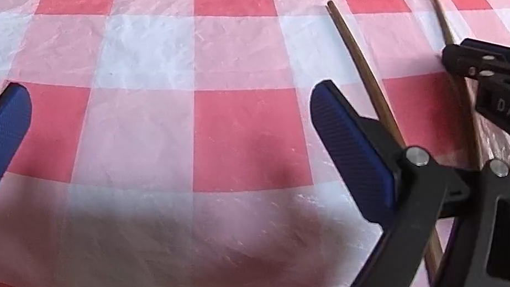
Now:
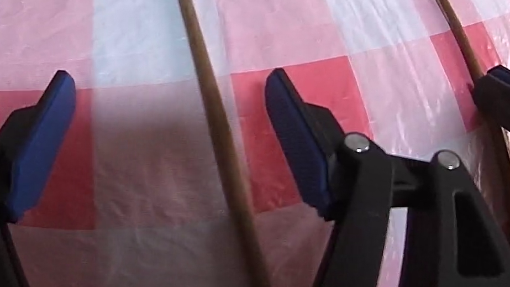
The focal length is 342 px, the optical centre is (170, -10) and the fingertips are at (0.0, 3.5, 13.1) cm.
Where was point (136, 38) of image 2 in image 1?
[319, 57]
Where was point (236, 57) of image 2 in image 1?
[382, 70]
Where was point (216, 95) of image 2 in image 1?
[380, 93]
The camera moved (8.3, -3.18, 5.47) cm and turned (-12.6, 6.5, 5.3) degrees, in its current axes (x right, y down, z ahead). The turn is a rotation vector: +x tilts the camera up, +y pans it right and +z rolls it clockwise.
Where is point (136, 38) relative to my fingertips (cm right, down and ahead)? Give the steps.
Match in image 1: (319, 57)
Lens distortion: too large to triangulate
Estimated depth ≈ 14.7 cm
Right of the camera = (x - centre x) * depth / focal length = (136 - 170) * 14.7 / 342 = -1.5 cm
Down from the camera = (y - centre y) * depth / focal length = (38 - (-10)) * 14.7 / 342 = 2.1 cm
Offset = (right, down, depth) - fingertips = (-1.5, 2.1, 14.7) - (0.0, 3.5, 13.1) = (-1.5, -1.4, 1.6) cm
Between the fingers? no
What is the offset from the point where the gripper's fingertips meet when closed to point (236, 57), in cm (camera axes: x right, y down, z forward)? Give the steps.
Match in image 1: (382, 70)
Lens distortion: too large to triangulate
Estimated depth ≈ 14.0 cm
Right of the camera = (x - centre x) * depth / focal length = (236 - 170) * 14.0 / 342 = 2.7 cm
Down from the camera = (y - centre y) * depth / focal length = (57 - (-10)) * 14.0 / 342 = 2.7 cm
Offset = (right, down, depth) - fingertips = (2.7, 2.7, 14.0) - (0.0, 3.5, 13.1) = (2.7, -0.8, 0.9) cm
Between the fingers? maybe
